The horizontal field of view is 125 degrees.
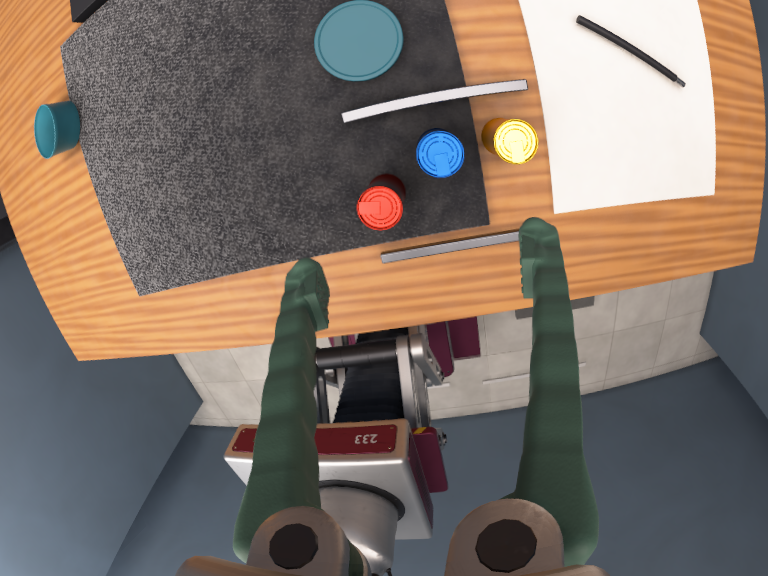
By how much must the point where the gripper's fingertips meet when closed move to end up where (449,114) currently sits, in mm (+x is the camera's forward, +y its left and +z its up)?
(203, -59, 189)

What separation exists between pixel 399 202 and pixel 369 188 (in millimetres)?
34

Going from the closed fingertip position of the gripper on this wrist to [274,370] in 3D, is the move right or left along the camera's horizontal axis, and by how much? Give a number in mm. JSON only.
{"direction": "left", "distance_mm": 52}

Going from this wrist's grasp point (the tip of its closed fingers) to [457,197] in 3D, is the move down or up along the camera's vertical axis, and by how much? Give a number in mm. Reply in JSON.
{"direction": "up", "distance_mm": 98}

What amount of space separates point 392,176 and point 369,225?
8.3 centimetres

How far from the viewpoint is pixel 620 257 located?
0.44 m

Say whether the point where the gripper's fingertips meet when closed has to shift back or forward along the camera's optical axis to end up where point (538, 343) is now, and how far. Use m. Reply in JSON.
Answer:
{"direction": "back", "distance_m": 0.087}

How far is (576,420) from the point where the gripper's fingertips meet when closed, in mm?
121

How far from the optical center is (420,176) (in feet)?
1.36

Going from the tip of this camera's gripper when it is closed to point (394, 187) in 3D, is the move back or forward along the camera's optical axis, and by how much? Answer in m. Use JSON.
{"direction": "forward", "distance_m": 0.195}

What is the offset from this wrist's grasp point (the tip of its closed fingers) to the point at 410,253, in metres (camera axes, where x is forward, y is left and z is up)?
(0.288, -0.017, 0.031)

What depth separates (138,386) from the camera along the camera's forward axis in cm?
137.6

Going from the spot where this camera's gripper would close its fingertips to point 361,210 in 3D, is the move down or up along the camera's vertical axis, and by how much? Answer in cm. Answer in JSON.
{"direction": "up", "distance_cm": 6.7}

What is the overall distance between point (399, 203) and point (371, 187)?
0.110 feet

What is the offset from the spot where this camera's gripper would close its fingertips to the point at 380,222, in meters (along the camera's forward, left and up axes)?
(0.197, 0.022, 0.055)

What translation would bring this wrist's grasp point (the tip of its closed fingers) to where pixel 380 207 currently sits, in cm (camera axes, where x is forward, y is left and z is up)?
(18.9, 2.2, 7.0)

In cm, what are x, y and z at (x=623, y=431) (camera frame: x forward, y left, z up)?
(124.6, -108.6, -65.0)

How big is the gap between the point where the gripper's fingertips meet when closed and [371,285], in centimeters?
33.2

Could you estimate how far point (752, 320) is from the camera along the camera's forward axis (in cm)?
87.4

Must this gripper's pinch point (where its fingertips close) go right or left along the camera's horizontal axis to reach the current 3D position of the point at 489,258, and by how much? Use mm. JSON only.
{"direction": "right", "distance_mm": 126}
